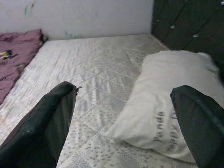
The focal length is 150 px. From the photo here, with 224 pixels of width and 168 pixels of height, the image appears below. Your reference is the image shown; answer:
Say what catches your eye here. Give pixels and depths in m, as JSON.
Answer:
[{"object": "pillow", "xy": [177, 110], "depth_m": 0.099}]

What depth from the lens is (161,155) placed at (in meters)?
0.455

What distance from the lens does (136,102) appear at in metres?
0.488

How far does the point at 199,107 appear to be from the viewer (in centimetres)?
7.3

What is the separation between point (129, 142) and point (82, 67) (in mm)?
630

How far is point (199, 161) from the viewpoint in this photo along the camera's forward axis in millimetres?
76

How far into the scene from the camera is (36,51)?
1204 millimetres

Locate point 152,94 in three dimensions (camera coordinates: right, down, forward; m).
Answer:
(0.133, 0.035, 0.475)

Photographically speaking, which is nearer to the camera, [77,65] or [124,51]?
[77,65]

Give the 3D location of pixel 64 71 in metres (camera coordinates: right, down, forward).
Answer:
(-0.302, -0.080, 0.926)

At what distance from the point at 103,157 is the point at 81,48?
980 mm

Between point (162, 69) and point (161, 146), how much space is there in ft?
0.976

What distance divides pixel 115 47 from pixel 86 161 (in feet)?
3.164

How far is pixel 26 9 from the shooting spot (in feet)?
4.333

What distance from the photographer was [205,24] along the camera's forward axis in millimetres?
756

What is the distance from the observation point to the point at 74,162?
0.447 metres

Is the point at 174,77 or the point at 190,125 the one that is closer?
the point at 190,125

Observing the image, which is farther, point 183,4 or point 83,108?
point 183,4
